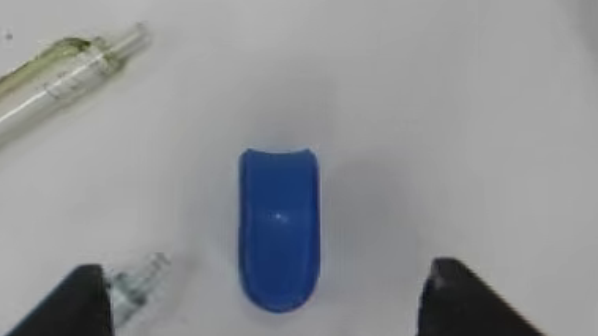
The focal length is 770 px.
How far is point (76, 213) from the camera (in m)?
0.215
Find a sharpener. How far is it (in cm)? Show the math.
Position in the image: (281, 223)
Edge pixels: (278, 152), (278, 313)
Span in the image = 313 - 152 = 161 px
Real span ≈ 3.9 cm
Depth = focal length * real span / span in the image = 770 * 3.9 / 161 = 18.7 cm
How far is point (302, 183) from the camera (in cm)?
18.7
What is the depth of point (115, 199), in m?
0.215
